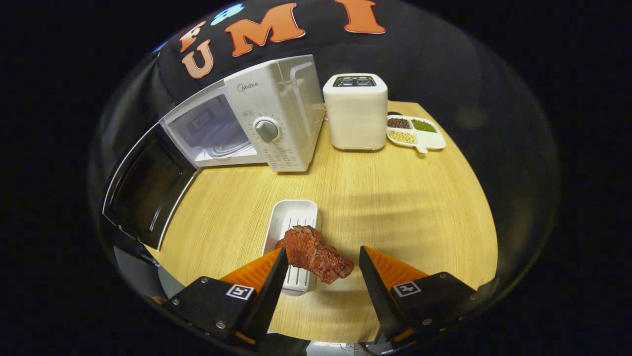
Q: Is there a white divided dish in this image? True or false?
A: True.
Q: I need the actual distance from the spot at pixel [384, 70] to the spot at pixel [261, 102], not the on-screen one.
A: Around 54.8 cm.
Q: distance camera the spot at pixel [350, 116]
A: 27.8 cm from the camera.
Q: is there a white toaster here
True or false?
A: True.
Q: Please report the distance between the lens and the wooden table at [395, 207].
A: The depth is 25.3 cm.
Q: How far off is the white microwave from whoever took this picture?
A: That's 21.8 cm.
